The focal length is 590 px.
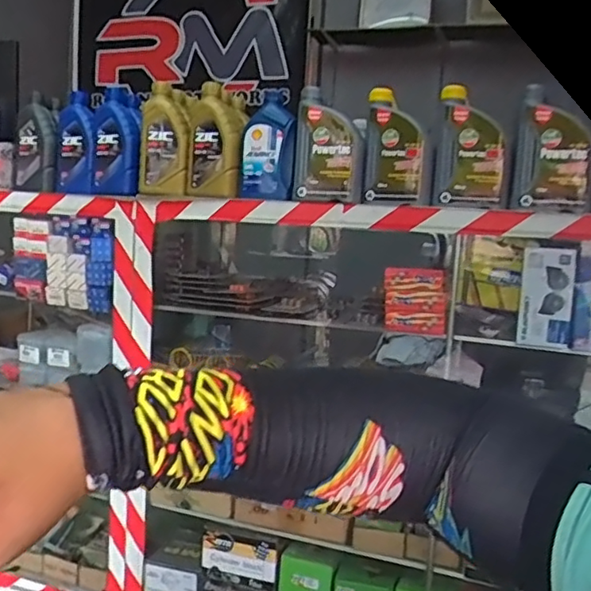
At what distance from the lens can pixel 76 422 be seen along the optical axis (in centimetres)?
29.3

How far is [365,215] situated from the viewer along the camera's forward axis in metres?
1.173

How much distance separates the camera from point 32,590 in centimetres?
145.9

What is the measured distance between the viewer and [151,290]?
4.333ft

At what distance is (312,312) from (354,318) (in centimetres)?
9.6

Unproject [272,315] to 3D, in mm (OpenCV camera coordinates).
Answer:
(-48, 43, 1263)

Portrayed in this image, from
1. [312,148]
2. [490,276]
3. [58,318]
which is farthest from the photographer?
[58,318]

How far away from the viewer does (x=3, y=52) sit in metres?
1.710

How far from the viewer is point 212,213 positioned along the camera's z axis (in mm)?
1231

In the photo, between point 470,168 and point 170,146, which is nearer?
point 470,168

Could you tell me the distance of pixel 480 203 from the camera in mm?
1098

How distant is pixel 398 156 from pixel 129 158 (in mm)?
588

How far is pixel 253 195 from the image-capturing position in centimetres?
127.4

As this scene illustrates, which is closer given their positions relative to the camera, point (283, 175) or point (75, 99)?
point (283, 175)

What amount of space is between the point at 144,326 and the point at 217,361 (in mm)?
182

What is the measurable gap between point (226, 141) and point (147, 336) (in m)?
0.468

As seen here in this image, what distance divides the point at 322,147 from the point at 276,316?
36.4 centimetres

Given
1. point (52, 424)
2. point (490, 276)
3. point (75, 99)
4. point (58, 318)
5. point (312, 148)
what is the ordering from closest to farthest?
point (52, 424) → point (312, 148) → point (75, 99) → point (490, 276) → point (58, 318)

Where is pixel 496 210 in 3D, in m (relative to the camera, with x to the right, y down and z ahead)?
(0.368, -0.156, 1.083)

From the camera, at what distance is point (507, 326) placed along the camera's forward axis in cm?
123.8

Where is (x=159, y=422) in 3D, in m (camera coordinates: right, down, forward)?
(-0.071, 0.067, 0.310)

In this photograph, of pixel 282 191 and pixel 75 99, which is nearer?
pixel 282 191

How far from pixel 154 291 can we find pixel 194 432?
3.411ft
